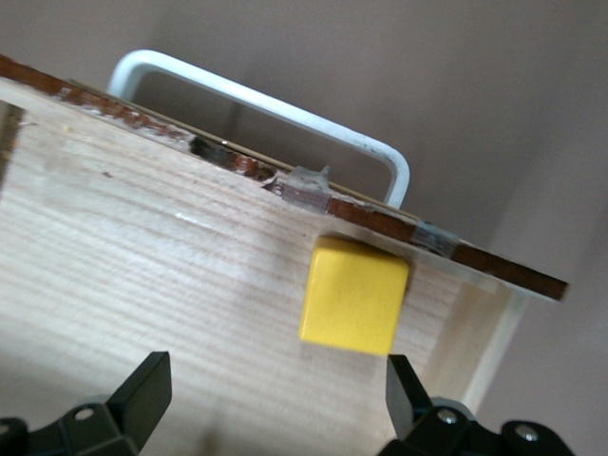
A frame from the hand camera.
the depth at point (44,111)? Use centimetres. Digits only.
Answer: 16.8
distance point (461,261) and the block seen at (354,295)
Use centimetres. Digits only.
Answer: 5.5
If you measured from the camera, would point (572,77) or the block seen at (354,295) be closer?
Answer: block seen at (354,295)
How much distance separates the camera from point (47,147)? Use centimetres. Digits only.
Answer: 22.4
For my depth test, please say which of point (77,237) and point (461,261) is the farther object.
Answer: point (77,237)
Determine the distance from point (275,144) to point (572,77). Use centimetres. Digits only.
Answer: 26.7
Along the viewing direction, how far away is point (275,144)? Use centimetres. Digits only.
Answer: 33.3
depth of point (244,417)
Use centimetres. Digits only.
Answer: 25.7
